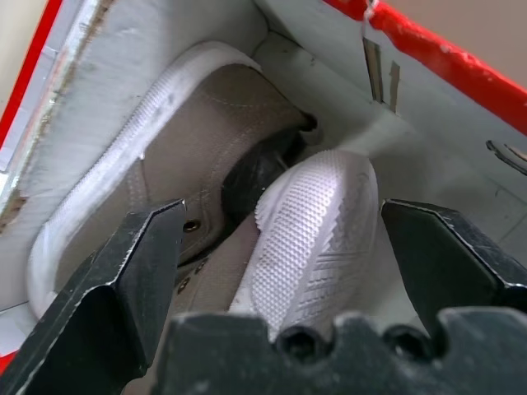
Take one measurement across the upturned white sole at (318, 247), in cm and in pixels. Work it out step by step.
Physical size ≈ 3.5 cm
Opposite edges: (260, 232), (367, 261)
Size in the image = √((367 − 260)² + (261 − 232)²) = 111 px
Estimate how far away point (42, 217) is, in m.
0.13
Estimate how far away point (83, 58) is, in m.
0.11
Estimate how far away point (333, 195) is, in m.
0.10
